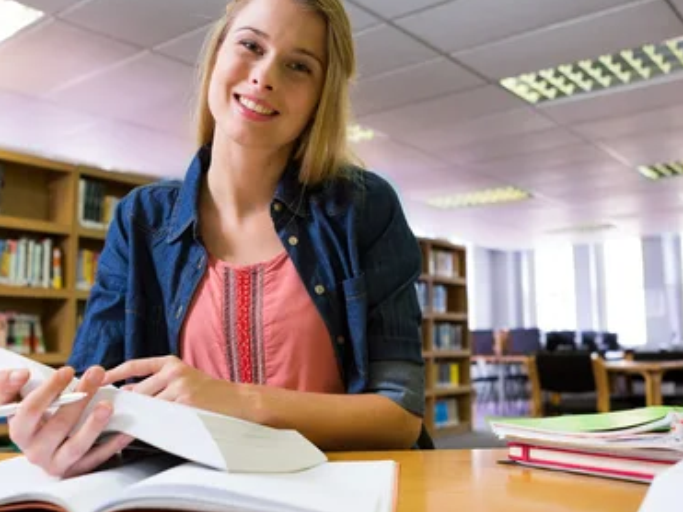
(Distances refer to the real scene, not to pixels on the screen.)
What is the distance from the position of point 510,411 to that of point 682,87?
5950mm

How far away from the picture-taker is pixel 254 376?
111 cm

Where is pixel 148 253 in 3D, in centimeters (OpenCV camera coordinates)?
(-33, 0, 117)

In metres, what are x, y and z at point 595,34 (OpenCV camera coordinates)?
(1.40, -1.22, 3.97)

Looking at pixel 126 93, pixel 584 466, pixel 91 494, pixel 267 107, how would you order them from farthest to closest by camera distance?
1. pixel 126 93
2. pixel 267 107
3. pixel 584 466
4. pixel 91 494

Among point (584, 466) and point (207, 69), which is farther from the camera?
point (207, 69)

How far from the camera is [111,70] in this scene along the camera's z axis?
4366 millimetres

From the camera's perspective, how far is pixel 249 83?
1.09 m

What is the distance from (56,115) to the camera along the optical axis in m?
5.15

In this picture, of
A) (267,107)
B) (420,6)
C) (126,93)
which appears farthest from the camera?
(126,93)

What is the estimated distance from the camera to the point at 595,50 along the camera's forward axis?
13.8 feet

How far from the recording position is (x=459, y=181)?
7.40m

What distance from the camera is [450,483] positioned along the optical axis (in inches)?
25.7

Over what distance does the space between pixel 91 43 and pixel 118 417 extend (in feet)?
12.6

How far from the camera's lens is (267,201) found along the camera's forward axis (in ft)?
4.06

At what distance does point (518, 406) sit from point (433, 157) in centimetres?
525

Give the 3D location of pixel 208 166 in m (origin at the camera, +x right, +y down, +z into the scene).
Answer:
(-0.24, -0.16, 1.26)

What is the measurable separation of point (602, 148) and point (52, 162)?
15.1 feet

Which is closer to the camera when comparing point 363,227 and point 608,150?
point 363,227

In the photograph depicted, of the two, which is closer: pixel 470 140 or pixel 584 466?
pixel 584 466

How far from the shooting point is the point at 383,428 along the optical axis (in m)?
0.95

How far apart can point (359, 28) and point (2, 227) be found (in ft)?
7.26

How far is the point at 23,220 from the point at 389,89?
97.5 inches
